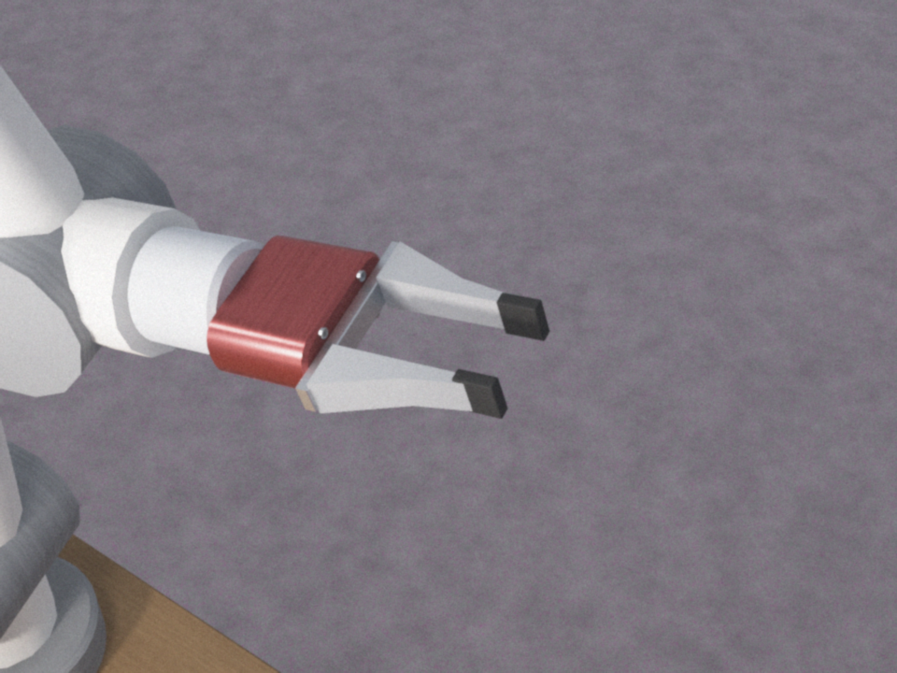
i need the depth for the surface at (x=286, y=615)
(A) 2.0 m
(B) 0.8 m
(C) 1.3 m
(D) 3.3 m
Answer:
(A) 2.0 m
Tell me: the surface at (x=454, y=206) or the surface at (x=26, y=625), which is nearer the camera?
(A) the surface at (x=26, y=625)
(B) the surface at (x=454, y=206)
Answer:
(A) the surface at (x=26, y=625)
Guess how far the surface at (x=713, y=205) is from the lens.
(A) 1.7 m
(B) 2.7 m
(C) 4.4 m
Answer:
(B) 2.7 m
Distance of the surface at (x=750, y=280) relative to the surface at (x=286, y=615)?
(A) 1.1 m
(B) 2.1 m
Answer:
(A) 1.1 m
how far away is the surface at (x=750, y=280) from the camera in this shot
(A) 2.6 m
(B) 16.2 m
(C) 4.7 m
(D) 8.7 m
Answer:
(A) 2.6 m
